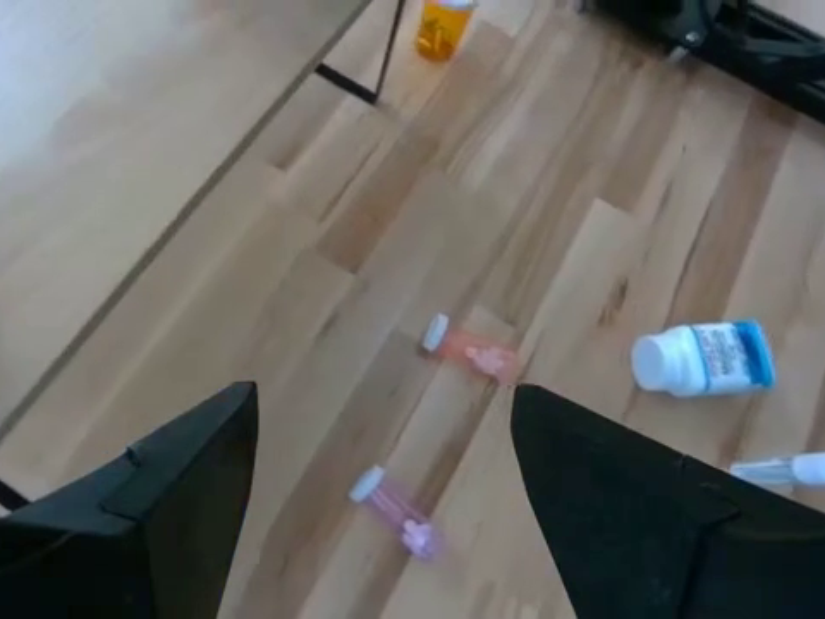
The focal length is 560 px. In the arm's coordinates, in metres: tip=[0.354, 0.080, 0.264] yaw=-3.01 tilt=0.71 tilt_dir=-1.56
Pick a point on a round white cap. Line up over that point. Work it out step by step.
Round white cap: pixel (817, 466)
Going straight down, the gripper lands at: (321, 490)
Gap right in the image: about 0.302 m
Gap up in the image: about 0.008 m
Image right, in the arm's axes = (cos(yaw), sin(yaw)) = (cos(-3.01), sin(-3.01)) = (-0.991, -0.131)
Image up, in the arm's axes = (-sin(yaw), cos(yaw)) = (0.131, -0.991)
Move = gap right * image right + gap up * image up = 0.302 * (-0.991, -0.131) + 0.008 * (0.131, -0.991) = (-0.298, -0.047) m
Target = tip + move = (0.354, 0.080) + (-0.298, -0.047) = (0.056, 0.033) m
Distance to move = sqrt((-0.298)^2 + (-0.047)^2) = 0.302 m
Already lined up (within 0.02 m)? 0.302 >= 0.02, so no
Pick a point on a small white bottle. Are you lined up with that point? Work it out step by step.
Small white bottle: pixel (698, 360)
Going straight down, the gripper lands at: (321, 490)
Gap right in the image: about 0.261 m
Gap up in the image: about 0.083 m
Image right, in the arm's axes = (cos(yaw), sin(yaw)) = (cos(-3.01), sin(-3.01)) = (-0.991, -0.131)
Image up, in the arm's axes = (-sin(yaw), cos(yaw)) = (0.131, -0.991)
Move = gap right * image right + gap up * image up = 0.261 * (-0.991, -0.131) + 0.083 * (0.131, -0.991) = (-0.248, -0.116) m
Target = tip + move = (0.354, 0.080) + (-0.248, -0.116) = (0.106, -0.036) m
Distance to move = sqrt((-0.248)^2 + (-0.116)^2) = 0.274 m
Lined up (within 0.02 m)? 0.274 >= 0.02, so no
